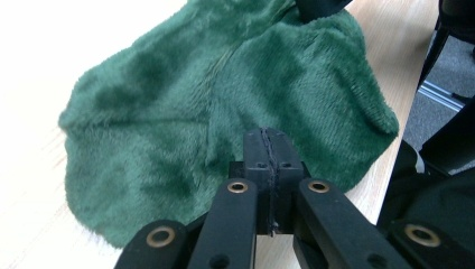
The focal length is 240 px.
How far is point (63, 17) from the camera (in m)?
0.20
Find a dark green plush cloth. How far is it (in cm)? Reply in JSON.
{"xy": [233, 70], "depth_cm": 12.7}
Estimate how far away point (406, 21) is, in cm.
25.2
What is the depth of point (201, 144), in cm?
11.0
